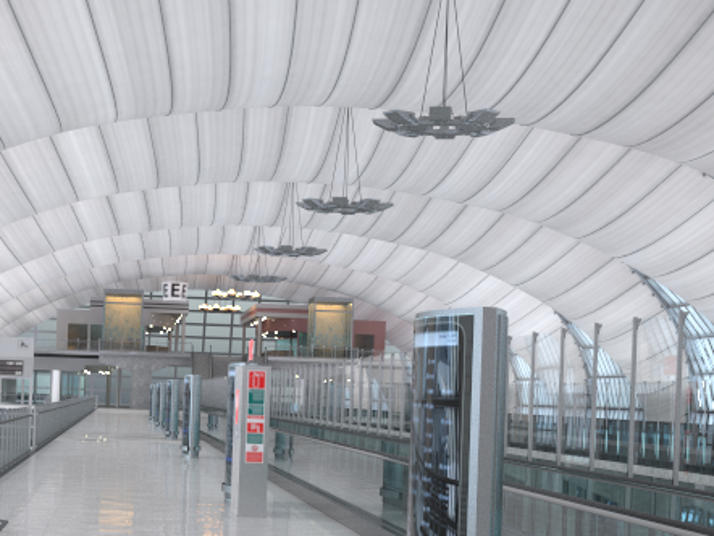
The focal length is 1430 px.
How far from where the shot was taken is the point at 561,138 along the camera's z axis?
209ft

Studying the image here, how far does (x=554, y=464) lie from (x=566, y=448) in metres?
0.38

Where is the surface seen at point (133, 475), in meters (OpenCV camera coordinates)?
(-3.85, 3.58, 24.35)

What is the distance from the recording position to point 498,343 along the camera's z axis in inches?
258

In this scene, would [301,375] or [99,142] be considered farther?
[99,142]

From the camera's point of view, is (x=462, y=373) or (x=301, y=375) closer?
(x=462, y=373)

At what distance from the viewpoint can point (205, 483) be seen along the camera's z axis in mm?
22967

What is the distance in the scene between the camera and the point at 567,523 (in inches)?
344

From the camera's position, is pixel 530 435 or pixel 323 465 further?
pixel 323 465

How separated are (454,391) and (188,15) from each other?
38332mm

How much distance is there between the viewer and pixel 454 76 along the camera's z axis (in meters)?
48.4

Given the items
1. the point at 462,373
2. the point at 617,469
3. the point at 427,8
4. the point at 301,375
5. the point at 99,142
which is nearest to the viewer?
the point at 462,373

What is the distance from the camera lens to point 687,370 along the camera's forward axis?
1107cm

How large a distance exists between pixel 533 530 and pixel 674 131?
141 ft

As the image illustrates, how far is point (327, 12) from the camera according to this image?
146ft

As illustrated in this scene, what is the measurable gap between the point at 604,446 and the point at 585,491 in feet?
1.87

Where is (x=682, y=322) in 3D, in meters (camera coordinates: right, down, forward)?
(2.44, 0.42, 11.20)

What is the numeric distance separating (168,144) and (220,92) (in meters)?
14.9

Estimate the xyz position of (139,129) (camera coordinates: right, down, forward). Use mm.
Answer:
(-9367, -5961, 61760)

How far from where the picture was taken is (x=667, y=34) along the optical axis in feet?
150

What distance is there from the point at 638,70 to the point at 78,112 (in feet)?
59.7

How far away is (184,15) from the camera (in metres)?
43.6

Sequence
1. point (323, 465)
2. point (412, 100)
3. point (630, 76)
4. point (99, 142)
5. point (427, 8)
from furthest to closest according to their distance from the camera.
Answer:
point (99, 142) → point (412, 100) → point (630, 76) → point (427, 8) → point (323, 465)
